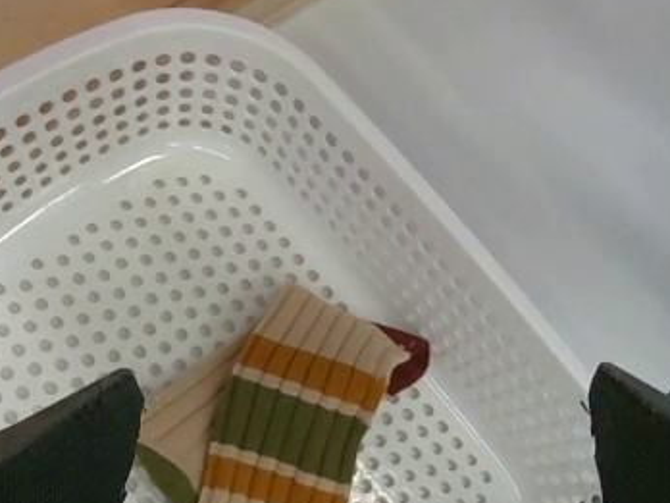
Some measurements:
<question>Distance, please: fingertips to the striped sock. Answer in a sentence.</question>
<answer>The separation between the fingertips and the striped sock measures 8.9 in.</answer>
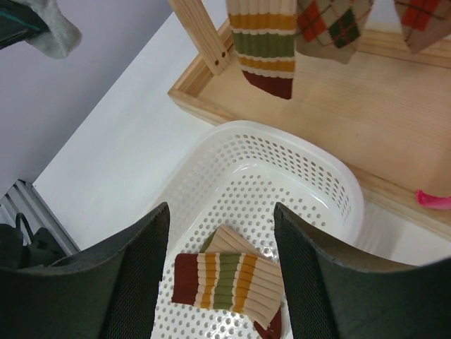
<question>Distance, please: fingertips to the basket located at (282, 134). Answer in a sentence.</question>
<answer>The separation between the fingertips and the basket located at (282, 134) measures 8.5 in.</answer>
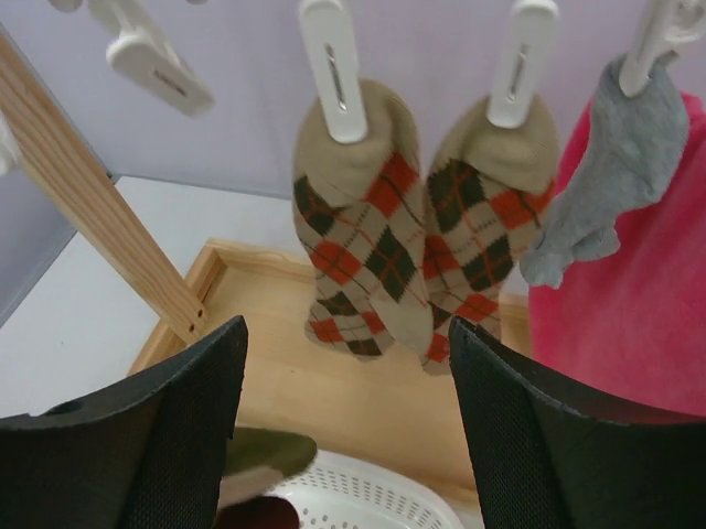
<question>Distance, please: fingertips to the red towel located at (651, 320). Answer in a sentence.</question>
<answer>The separation between the fingertips and the red towel located at (651, 320) measures 9.1 in.</answer>
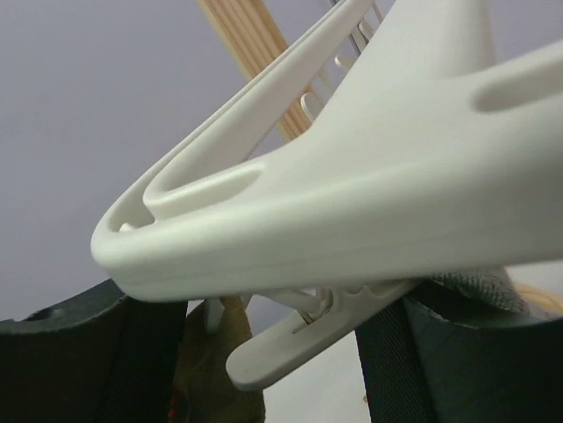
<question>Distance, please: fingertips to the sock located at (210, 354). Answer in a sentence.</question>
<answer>The separation between the fingertips and the sock located at (210, 354) measures 1.9 in.</answer>
